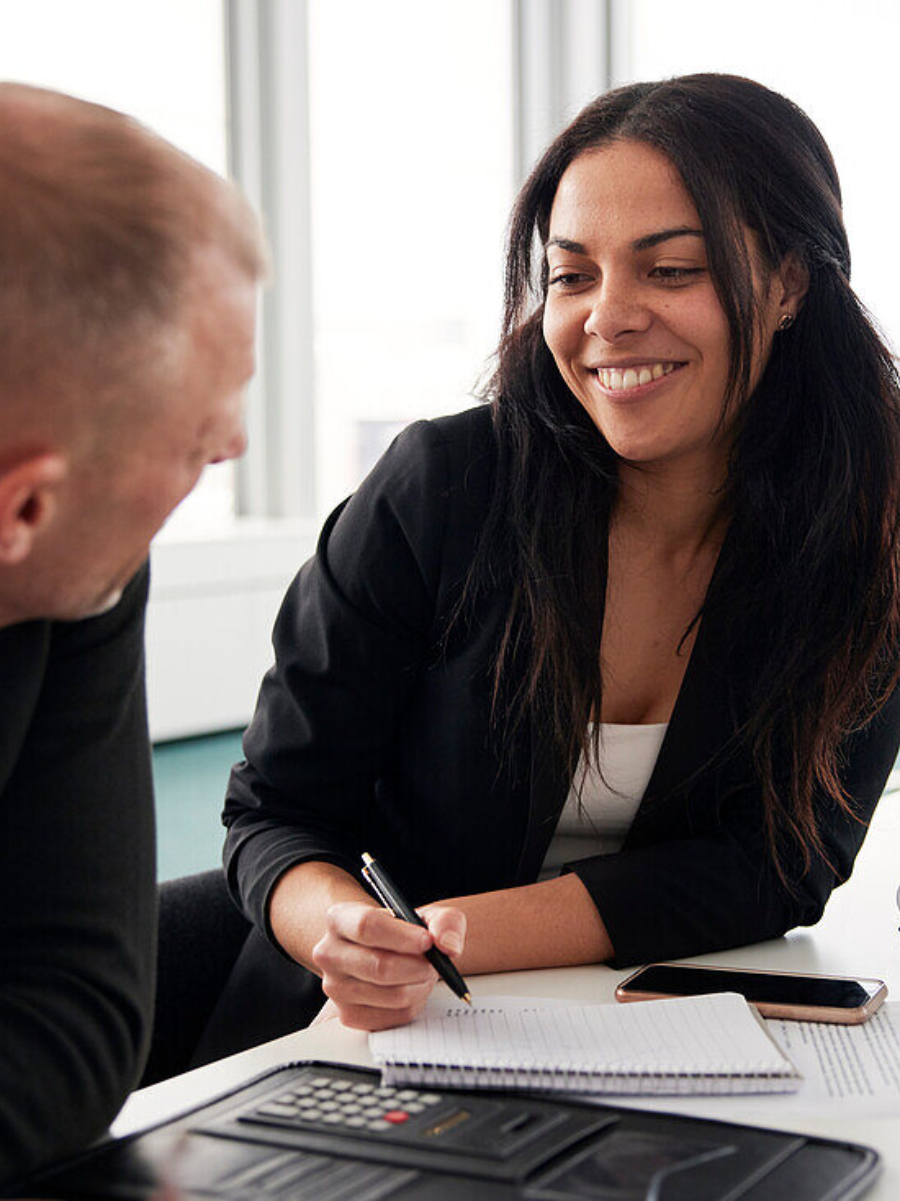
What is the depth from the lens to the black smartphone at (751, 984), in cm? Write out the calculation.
Edges: (620, 983), (882, 1003)
Physical span parallel to the image plane ≈ 18.7 cm
Span in the image = √((882 − 620)² + (1003 − 983)²) = 263 px
Focal length ≈ 1700 px
Depth = focal length × physical span / span in the image = 1700 × 18.7 / 263 = 120.9 cm
